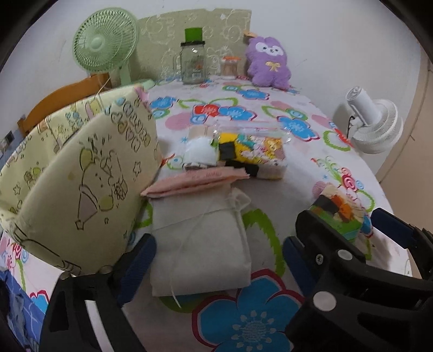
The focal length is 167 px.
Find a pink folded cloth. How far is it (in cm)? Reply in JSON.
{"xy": [195, 181], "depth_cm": 13.8}
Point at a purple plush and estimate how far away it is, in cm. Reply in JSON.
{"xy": [268, 64], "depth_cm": 37.3}
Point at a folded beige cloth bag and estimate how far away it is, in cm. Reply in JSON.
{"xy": [200, 244], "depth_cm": 10.9}
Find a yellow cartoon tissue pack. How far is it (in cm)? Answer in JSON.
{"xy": [254, 157], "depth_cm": 16.3}
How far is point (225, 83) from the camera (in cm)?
42.0
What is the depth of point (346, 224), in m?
0.111
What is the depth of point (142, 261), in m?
0.084
